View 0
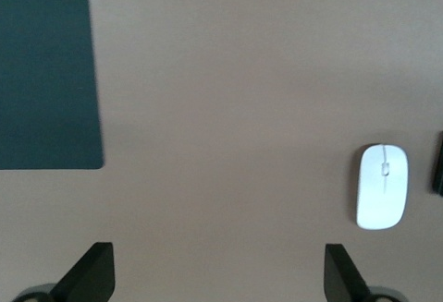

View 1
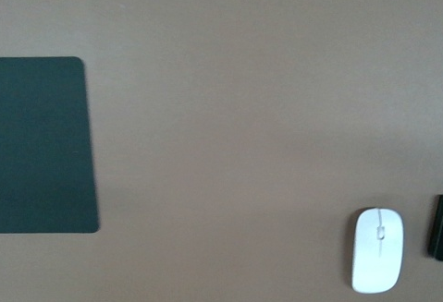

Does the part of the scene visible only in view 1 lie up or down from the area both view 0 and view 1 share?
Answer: Up
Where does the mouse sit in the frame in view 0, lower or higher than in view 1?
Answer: Higher
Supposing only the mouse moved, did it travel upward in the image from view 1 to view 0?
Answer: Yes
